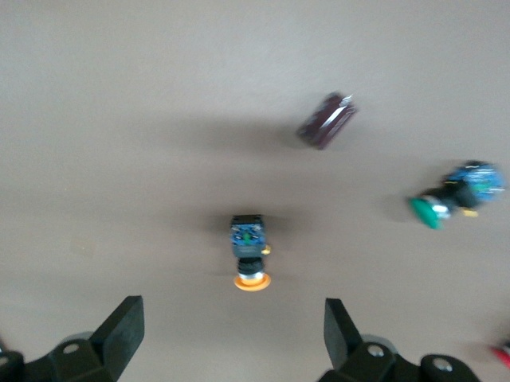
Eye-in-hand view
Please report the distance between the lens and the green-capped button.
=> 30.5 centimeters
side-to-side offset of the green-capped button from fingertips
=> Right by 20.9 centimeters
